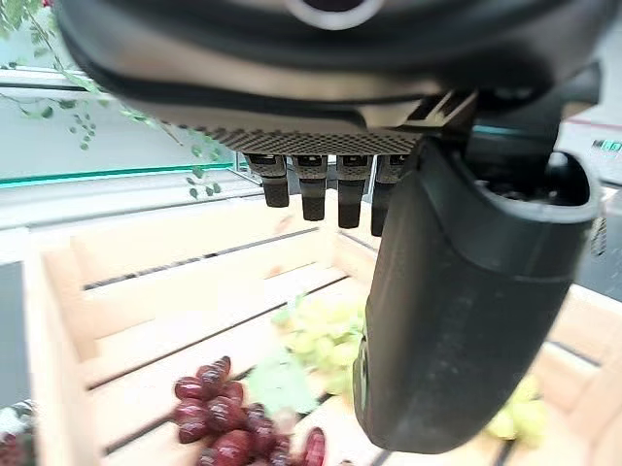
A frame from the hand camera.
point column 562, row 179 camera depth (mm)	61
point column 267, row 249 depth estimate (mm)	443
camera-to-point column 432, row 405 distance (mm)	73
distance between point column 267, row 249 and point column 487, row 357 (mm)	398
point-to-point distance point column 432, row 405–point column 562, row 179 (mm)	58
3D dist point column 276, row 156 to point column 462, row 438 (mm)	106
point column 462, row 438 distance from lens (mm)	78
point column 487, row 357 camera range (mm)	65
